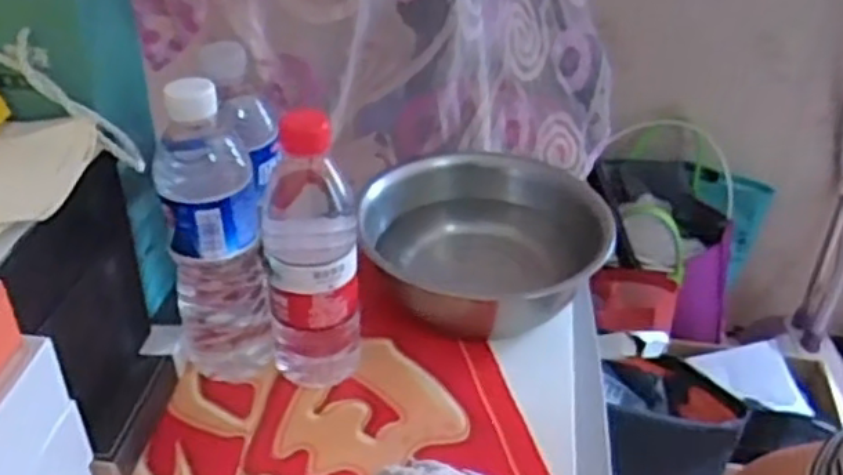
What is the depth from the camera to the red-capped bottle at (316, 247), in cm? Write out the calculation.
Opposite edges: (301, 108), (319, 388)
True span across the view ≈ 19.5 cm
Span in the image = √((319 − 301)² + (388 − 108)²) = 281 px
Focal length ≈ 840 px
Depth = focal length × true span ÷ span in the image = 840 × 19.5 ÷ 281 = 58.3 cm
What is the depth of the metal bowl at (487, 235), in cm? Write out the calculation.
Opposite edges: (359, 241), (616, 241)
True span across the view ≈ 21.4 cm
Span in the image = 616 − 359 = 257 px
Depth = focal length × true span ÷ span in the image = 840 × 21.4 ÷ 257 = 69.9 cm
